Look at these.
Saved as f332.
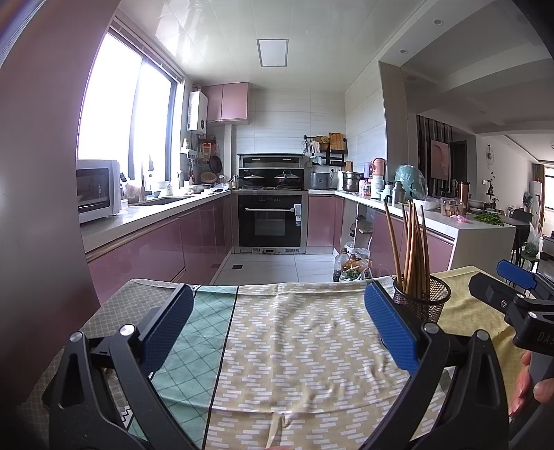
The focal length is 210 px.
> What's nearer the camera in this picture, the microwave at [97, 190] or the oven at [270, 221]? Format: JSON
{"answer": "microwave"}
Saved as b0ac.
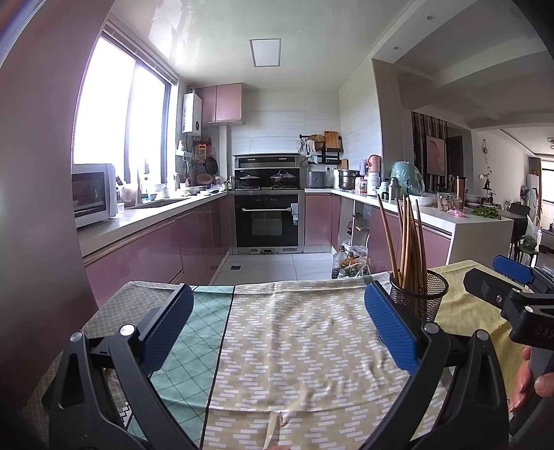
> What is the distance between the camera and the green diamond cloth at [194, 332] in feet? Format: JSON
{"answer_ft": 0.9}
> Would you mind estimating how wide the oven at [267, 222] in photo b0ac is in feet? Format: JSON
{"answer_ft": 2.8}
